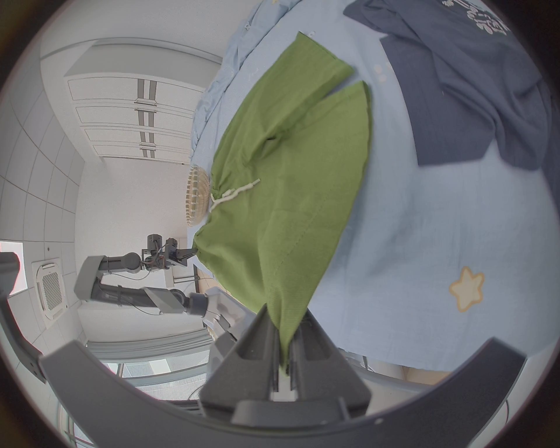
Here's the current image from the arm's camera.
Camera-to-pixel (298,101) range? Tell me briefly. I'd estimate 16.6 cm.
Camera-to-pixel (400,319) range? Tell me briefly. I'd estimate 10.8 cm.
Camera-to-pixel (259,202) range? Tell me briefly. I'd estimate 26.3 cm.
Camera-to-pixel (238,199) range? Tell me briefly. I'd estimate 32.7 cm.
